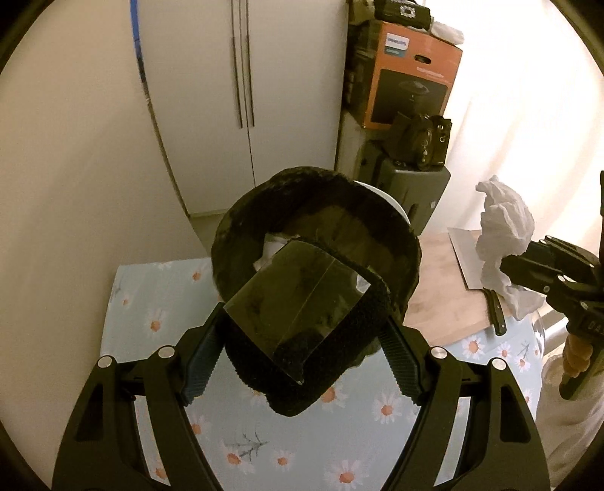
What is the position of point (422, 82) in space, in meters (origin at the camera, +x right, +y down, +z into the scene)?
(0.526, -0.712, 0.721)

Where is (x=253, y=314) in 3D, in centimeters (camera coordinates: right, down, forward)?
(-2.0, 2.8, 9.1)

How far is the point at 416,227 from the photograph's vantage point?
1143 millimetres

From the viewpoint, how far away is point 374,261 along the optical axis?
1.134 feet

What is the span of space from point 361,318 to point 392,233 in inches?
9.67

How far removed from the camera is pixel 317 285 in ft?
0.307

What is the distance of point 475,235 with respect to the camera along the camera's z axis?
49.0 cm

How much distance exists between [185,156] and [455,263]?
1347 mm

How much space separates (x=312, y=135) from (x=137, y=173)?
3.045ft

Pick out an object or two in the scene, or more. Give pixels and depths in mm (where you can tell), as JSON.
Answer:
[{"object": "trash bag", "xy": [317, 234]}, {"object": "cutting board", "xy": [441, 294], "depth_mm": 393}, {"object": "table", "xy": [170, 302], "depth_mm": 390}]

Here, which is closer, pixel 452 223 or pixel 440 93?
pixel 440 93

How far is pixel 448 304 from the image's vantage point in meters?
0.380

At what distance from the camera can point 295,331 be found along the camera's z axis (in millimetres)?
83

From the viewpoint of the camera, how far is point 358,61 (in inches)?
31.35

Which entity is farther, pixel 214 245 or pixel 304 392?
pixel 214 245

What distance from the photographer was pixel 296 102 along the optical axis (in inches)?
40.64

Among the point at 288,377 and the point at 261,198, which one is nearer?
the point at 288,377

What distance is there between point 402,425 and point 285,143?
130.9cm
